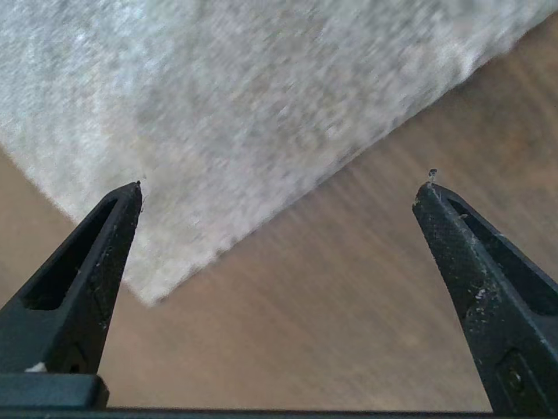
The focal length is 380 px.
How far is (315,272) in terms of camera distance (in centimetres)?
17.0

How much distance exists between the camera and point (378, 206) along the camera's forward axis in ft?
0.458

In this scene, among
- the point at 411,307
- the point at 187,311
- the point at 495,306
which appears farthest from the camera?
the point at 187,311

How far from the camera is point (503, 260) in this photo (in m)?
0.086

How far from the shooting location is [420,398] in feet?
0.584

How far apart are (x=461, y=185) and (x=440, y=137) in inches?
0.68

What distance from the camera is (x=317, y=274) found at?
0.555 ft

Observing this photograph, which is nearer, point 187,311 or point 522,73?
point 522,73

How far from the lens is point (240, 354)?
0.759ft

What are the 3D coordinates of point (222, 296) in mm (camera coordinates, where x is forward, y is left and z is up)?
(210, 32, -49)

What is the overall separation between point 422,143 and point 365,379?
12.5 cm

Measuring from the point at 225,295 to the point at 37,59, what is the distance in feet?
0.518

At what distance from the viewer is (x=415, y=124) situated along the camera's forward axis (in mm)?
119

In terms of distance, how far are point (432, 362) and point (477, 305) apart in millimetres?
92

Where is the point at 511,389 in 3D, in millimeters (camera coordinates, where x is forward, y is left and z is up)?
(76, -45, -35)

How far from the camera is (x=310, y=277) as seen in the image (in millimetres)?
173

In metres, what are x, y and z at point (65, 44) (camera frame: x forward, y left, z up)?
(0.167, 0.099, 0.077)

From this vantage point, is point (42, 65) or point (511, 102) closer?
point (511, 102)

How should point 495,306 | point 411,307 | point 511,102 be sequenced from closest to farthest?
1. point 495,306
2. point 511,102
3. point 411,307

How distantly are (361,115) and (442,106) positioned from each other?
0.075 feet

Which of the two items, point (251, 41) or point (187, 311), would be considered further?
point (187, 311)

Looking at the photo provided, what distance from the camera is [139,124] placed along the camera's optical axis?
16.8 cm

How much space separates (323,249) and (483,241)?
75mm
